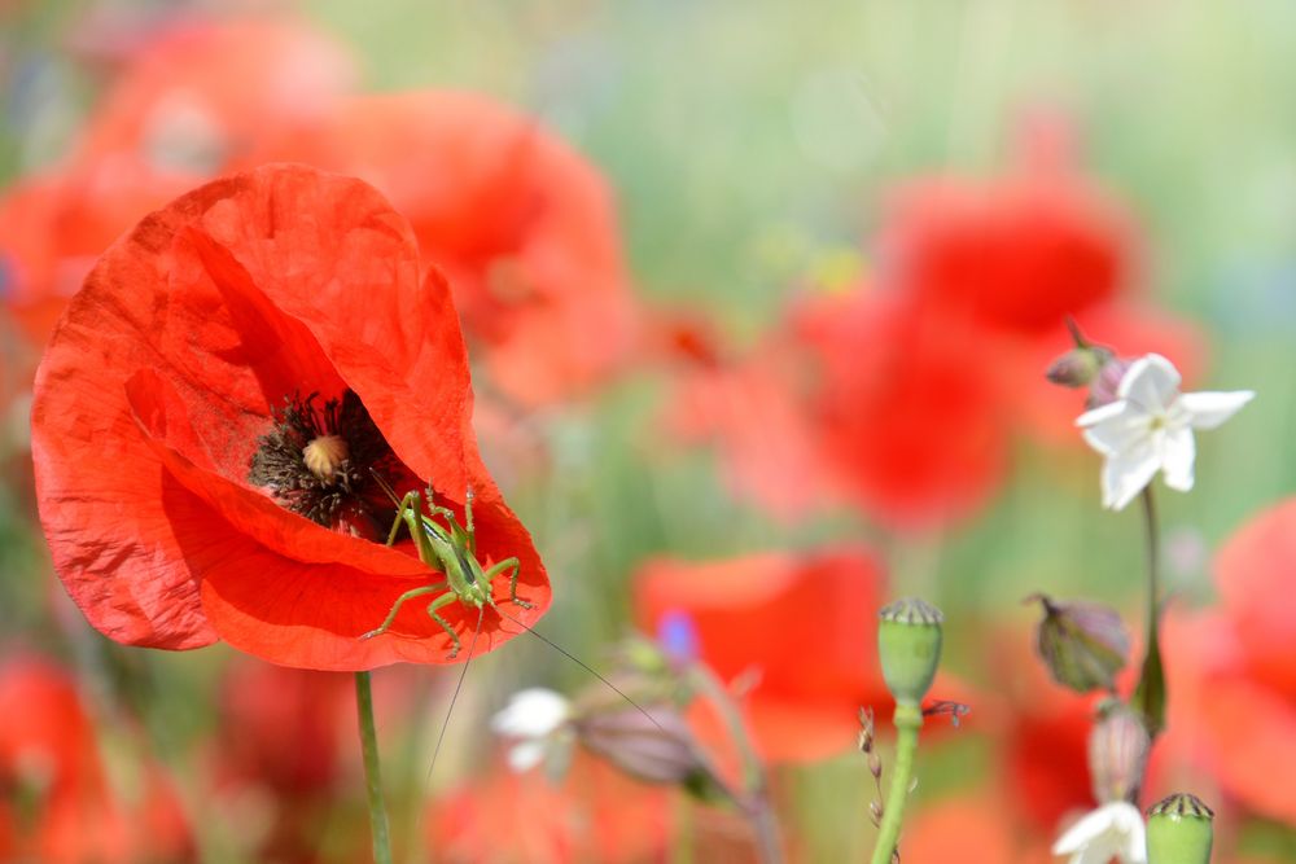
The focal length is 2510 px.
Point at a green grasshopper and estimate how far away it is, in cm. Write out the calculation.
Position in the image: (446, 561)
Endpoints: (376, 474), (478, 610)
Apparent span = sqrt((478 - 376)^2 + (610 - 474)^2) = 170 px
Physical span: about 2.1 cm
Distance from the camera = focal length * physical span / apparent span = 2510 * 2.1 / 170 = 31.0 cm
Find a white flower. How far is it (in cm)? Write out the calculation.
Position in the image: (1152, 429)
Endpoints: (1103, 473), (1249, 390)
Apparent span = sqrt((1249 - 1103)^2 + (473 - 390)^2) = 168 px
Physical span: about 2.1 cm
Distance from the camera = focal length * physical span / apparent span = 2510 * 2.1 / 168 = 31.4 cm
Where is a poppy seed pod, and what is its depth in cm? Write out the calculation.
Position in the image: (909, 648)
Endpoints: (907, 704), (911, 597)
Apparent span = sqrt((911 - 907)^2 + (704 - 597)^2) = 107 px
Physical span: about 1.3 cm
Distance from the camera = focal length * physical span / apparent span = 2510 * 1.3 / 107 = 30.5 cm
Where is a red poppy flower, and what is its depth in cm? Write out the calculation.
Position in the image: (243, 415)
Endpoints: (215, 181), (309, 667)
Apparent span = sqrt((309 - 215)^2 + (667 - 181)^2) = 495 px
Physical span: about 6.2 cm
Distance from the camera = focal length * physical span / apparent span = 2510 * 6.2 / 495 = 31.4 cm
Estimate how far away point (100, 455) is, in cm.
31.2
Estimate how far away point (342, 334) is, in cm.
30.9
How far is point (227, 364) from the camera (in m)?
0.332
